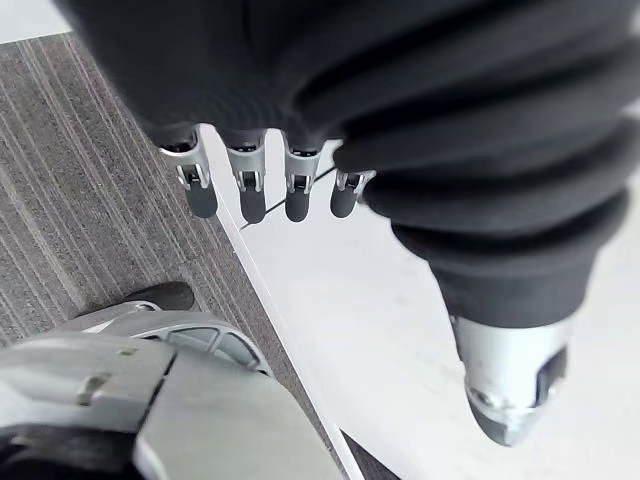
* **depth of the spot at pixel (x=541, y=379):** 9.5 cm.
* **direct distance the spot at pixel (x=130, y=416)–the spot at pixel (x=582, y=174):** 13.0 cm.
* **nearer item, the spot at pixel (x=35, y=86) vs the spot at pixel (x=130, y=416):** The spot at pixel (x=130, y=416).
